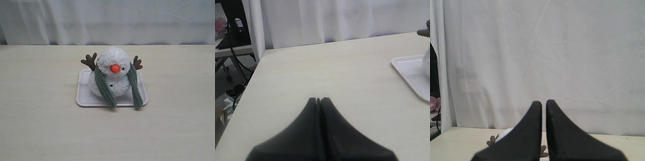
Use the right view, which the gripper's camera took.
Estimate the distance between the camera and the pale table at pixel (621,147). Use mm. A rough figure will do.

Estimated at 685 millimeters.

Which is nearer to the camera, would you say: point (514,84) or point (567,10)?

Going with point (567,10).

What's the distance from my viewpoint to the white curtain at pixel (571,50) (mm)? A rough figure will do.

Around 744 millimeters.

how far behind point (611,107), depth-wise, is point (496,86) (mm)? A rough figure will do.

Around 121 millimeters deeper.

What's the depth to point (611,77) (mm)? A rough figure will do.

Looks like 727 millimeters.

